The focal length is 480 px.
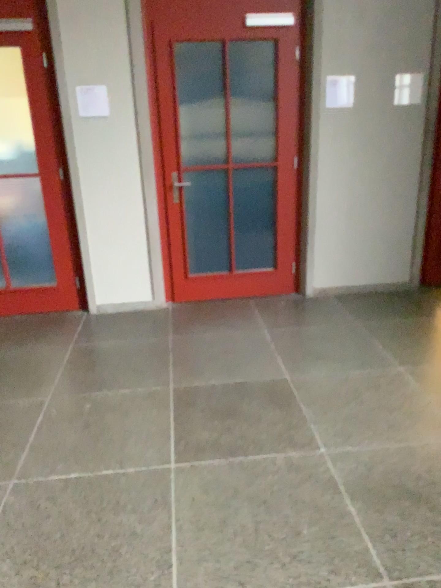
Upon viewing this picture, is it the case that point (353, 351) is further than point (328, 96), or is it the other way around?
point (328, 96)

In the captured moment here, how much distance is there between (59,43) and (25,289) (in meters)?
1.87

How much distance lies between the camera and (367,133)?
376 cm

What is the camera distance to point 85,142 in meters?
3.54

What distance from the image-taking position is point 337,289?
4145mm

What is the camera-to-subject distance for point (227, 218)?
3.91 m

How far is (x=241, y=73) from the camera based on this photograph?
11.8 ft

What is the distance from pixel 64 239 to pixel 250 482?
2559 mm

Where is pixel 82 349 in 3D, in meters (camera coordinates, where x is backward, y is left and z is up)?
(-3.31, 0.94, -0.42)

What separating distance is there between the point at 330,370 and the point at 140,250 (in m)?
1.80

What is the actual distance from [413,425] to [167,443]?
1.20 meters

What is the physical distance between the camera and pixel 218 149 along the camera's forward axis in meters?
3.75

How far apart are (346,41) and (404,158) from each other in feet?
3.29

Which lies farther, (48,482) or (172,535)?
(48,482)

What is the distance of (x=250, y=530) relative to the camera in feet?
5.81

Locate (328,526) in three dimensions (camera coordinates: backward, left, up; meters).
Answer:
(-1.78, -0.40, -0.88)

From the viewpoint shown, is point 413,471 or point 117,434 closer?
point 413,471

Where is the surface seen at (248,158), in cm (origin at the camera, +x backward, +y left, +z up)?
(-379, -23, 102)

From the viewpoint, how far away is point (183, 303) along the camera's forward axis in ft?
13.4

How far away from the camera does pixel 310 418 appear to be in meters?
2.44

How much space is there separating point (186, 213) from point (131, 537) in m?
2.60

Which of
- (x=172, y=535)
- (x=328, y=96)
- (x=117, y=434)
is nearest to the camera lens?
(x=172, y=535)

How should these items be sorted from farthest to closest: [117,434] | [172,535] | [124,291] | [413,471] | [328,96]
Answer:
[124,291] > [328,96] > [117,434] > [413,471] > [172,535]
